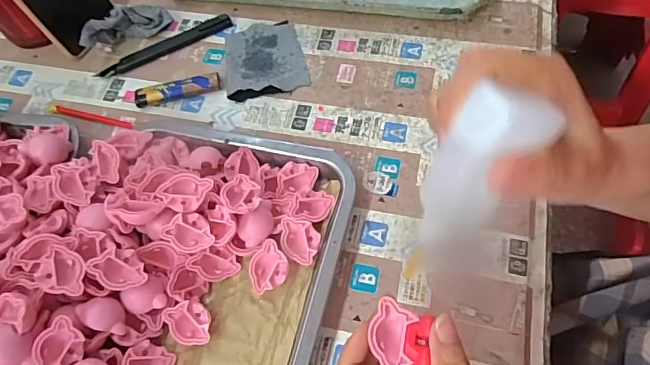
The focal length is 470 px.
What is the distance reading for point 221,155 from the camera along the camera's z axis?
0.394m

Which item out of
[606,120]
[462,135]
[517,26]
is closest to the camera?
[462,135]

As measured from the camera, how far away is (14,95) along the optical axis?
18.36 inches

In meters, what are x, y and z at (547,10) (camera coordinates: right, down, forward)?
(0.220, -0.170, 0.463)

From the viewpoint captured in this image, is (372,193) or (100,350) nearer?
(100,350)

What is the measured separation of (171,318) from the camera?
0.333m

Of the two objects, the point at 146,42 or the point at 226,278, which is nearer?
the point at 226,278

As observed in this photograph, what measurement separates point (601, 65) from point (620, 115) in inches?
12.61

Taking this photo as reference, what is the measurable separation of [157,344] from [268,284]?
8.7 cm

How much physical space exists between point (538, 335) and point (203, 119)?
326 mm

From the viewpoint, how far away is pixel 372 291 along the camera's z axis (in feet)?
1.126

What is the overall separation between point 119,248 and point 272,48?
239mm

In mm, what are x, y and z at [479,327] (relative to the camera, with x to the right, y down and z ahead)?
(107, 100, 324)

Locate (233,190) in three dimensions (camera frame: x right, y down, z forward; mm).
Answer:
(-68, 6, 351)

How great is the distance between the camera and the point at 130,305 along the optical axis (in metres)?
0.327

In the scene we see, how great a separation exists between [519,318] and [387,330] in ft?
0.407

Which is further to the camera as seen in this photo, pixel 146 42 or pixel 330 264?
pixel 146 42

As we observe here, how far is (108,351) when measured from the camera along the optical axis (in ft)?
1.040

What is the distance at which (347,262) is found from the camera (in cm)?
35.7

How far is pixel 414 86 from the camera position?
1.409 ft

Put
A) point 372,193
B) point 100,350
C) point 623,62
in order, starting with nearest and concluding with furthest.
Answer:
1. point 100,350
2. point 372,193
3. point 623,62

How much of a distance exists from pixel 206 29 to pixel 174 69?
52 mm

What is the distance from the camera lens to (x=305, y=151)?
382 millimetres
